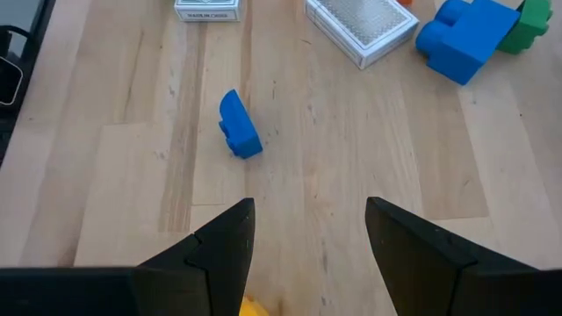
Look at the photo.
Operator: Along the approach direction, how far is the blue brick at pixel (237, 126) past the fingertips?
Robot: 11.9 cm
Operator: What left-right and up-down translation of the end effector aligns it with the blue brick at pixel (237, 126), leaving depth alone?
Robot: 4.6 cm left; 0.2 cm up
